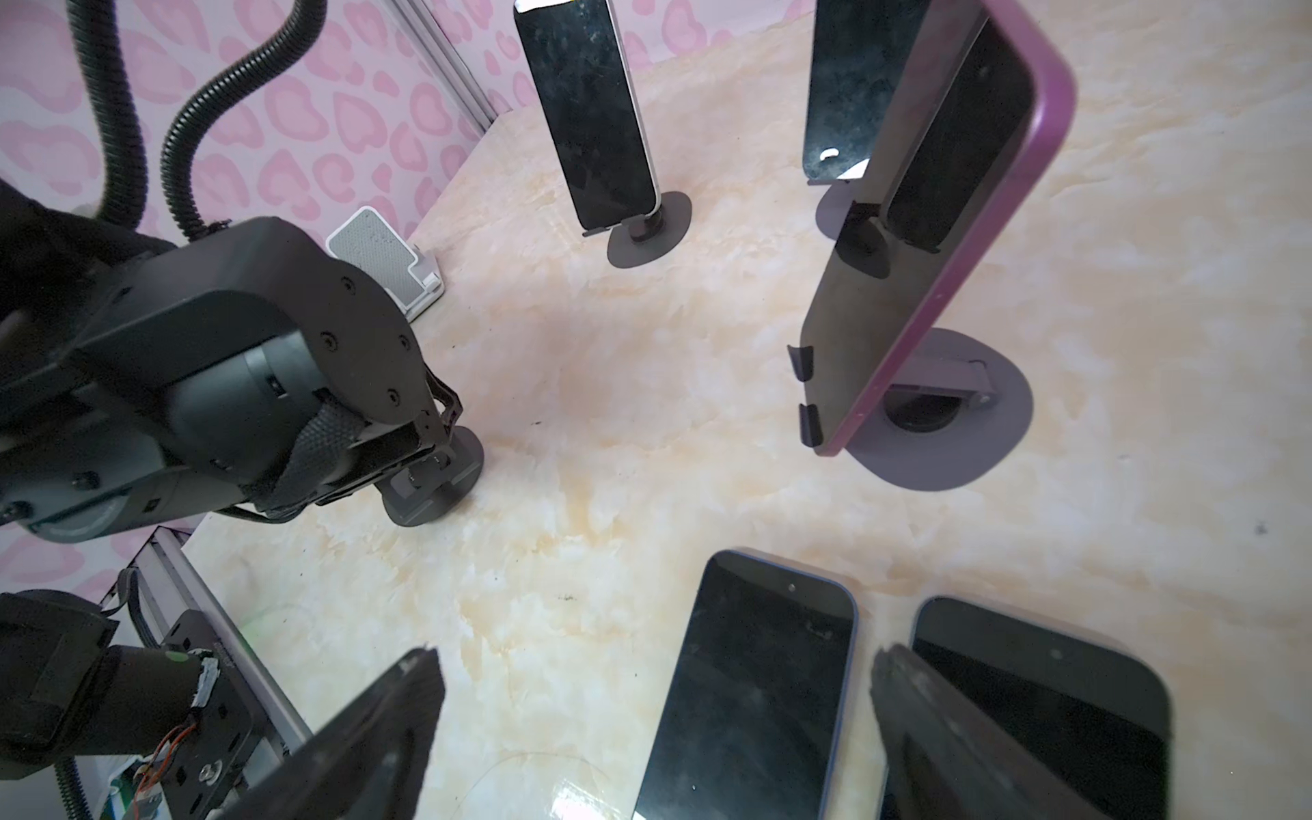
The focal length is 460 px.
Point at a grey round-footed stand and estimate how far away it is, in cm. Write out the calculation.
Position in the image: (649, 237)
Opposite edges: (610, 261), (691, 204)
Apparent span = √((691 - 610)² + (261 - 204)²) = 99 px
True span ≈ 8.4 cm
Distance from the camera = focal length × true span / apparent span = 460 × 8.4 / 99 = 39.0 cm
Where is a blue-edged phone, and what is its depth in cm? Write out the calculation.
Position in the image: (745, 744)
Opposite edges: (671, 681), (838, 729)
Apparent span = √((838 - 671)² + (729 - 681)²) = 174 px
True span ≈ 7.1 cm
Distance from the camera = focal length × true span / apparent span = 460 × 7.1 / 174 = 18.8 cm
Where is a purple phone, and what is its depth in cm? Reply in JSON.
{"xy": [981, 100], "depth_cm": 10.6}
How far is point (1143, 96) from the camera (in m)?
0.258
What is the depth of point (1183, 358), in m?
0.192
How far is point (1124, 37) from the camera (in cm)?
28.3
